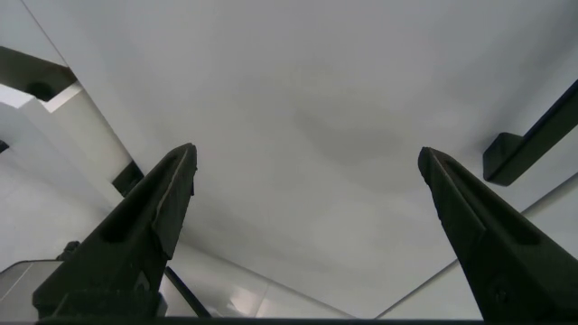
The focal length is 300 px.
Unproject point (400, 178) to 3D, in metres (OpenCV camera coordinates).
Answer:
(0.091, 0.013, 0.237)

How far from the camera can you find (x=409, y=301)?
401 mm

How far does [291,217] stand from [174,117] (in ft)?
0.578

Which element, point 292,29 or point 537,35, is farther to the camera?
point 292,29

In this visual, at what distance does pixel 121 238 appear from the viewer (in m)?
0.079

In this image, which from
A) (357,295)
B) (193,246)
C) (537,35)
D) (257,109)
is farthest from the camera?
(193,246)

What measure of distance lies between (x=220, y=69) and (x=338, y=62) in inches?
3.56

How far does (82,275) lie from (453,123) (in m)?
0.195

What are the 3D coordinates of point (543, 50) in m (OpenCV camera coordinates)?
(0.119, -0.052, 0.136)

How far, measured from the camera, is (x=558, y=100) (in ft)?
0.441

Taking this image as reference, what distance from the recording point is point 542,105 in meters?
0.154

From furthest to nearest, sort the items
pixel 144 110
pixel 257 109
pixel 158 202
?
pixel 144 110 > pixel 257 109 > pixel 158 202

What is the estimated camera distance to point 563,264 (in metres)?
0.070

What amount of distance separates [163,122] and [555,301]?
1.059 feet

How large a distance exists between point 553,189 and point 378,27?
0.531ft

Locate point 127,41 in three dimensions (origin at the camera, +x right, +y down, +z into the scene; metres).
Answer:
(-0.127, -0.097, 0.235)

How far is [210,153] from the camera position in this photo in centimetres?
32.8

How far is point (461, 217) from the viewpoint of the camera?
9.5cm

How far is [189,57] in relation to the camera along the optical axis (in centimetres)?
22.3

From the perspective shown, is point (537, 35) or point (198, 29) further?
point (198, 29)

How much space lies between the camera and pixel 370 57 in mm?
169

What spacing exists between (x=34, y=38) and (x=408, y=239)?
414 mm

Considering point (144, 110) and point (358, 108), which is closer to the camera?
point (358, 108)
